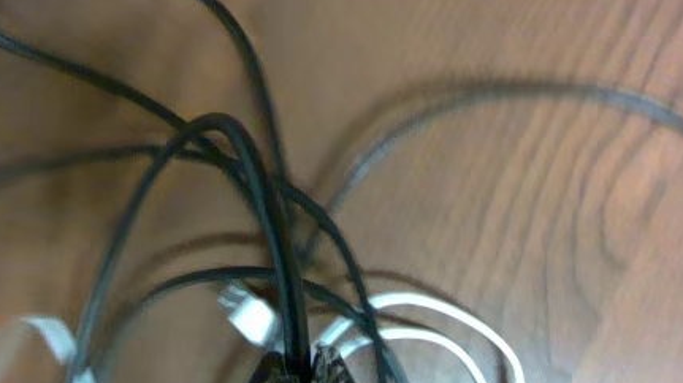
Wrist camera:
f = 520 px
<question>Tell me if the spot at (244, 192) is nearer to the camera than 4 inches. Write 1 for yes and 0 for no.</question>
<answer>0</answer>
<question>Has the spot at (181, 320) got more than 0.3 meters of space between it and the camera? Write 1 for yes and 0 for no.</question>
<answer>0</answer>
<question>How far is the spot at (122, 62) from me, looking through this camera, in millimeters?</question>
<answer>209 millimeters.</answer>
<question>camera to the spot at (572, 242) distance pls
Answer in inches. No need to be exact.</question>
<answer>9 inches.</answer>
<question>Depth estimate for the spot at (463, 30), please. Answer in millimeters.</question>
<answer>228 millimeters.</answer>
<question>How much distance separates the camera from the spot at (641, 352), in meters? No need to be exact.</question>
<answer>0.22 meters.</answer>
